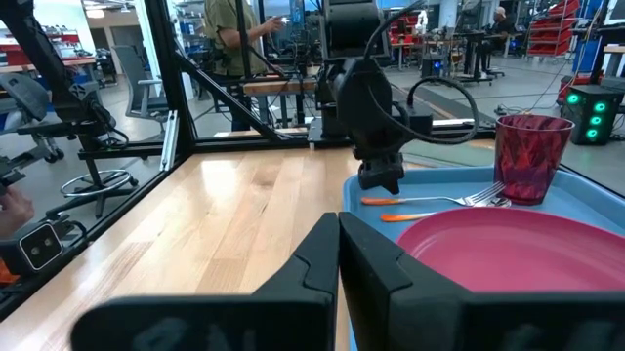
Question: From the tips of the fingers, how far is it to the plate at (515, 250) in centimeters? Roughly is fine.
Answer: 33

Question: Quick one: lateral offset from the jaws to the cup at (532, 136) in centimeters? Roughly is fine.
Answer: right by 28

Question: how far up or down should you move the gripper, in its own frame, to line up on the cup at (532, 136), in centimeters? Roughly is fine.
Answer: down by 4

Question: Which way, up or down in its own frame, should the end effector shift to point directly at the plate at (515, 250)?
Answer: down

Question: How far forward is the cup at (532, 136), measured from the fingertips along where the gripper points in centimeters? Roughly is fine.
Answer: 31

